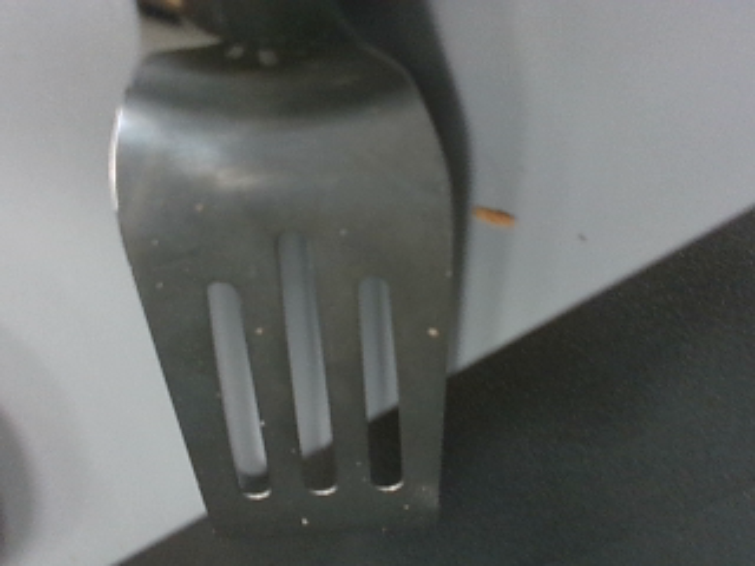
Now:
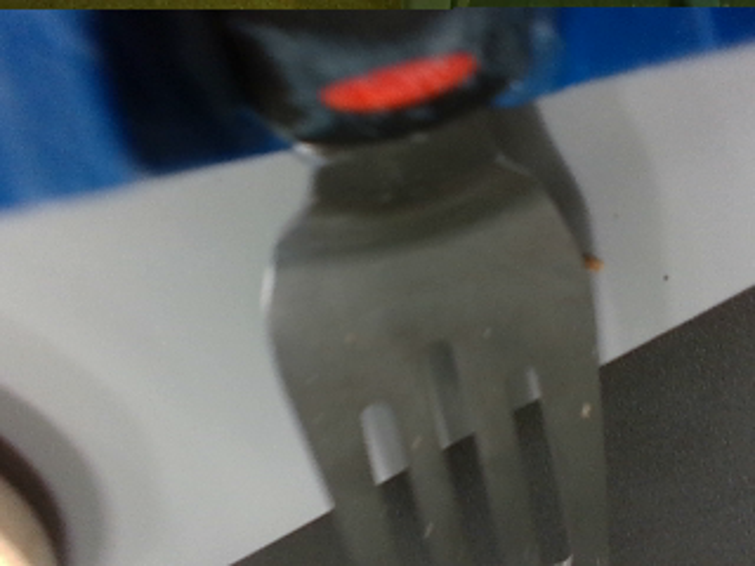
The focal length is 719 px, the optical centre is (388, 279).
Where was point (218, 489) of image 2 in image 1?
[148, 459]
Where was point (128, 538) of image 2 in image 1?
[62, 507]
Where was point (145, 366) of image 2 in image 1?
[61, 328]
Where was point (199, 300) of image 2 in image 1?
[109, 260]
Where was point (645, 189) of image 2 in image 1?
[556, 154]
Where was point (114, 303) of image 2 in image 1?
[23, 260]
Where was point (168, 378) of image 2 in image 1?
[86, 341]
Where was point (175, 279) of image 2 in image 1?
[82, 237]
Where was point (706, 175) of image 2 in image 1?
[618, 140]
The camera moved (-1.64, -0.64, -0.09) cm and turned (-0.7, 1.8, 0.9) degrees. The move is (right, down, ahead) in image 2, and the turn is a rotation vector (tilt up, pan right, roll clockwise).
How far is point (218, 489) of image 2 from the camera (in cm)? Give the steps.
Match in image 1: (148, 459)
Lens distortion: small
Corrected for the turn = (148, 459) rotated by (0.7, -1.8, -0.9) degrees = (126, 456)
Shift in x = 126 - 218 = -92 px
Pixels from centre = 126 - 388 = -262 px
Depth = (focal length * move right - pixels from centre * move ahead) / shift = (719 * (-1.64) - (-262) * (-0.09)) / (-92) = (-1179.16 - 23.58) / (-92) = -1202.74 / (-92) = 13.1 cm
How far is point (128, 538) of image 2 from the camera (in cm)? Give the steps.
Match in image 1: (62, 507)
Lens distortion: small
Corrected for the turn = (62, 507) rotated by (0.7, -1.8, -0.9) degrees = (39, 506)
Shift in x = 39 - 128 = -89 px
Pixels from centre = 39 - 388 = -349 px
Depth = (focal length * move right - pixels from centre * move ahead) / shift = (719 * (-1.64) - (-349) * (-0.09)) / (-89) = (-1179.16 - 31.41) / (-89) = -1210.57 / (-89) = 13.6 cm
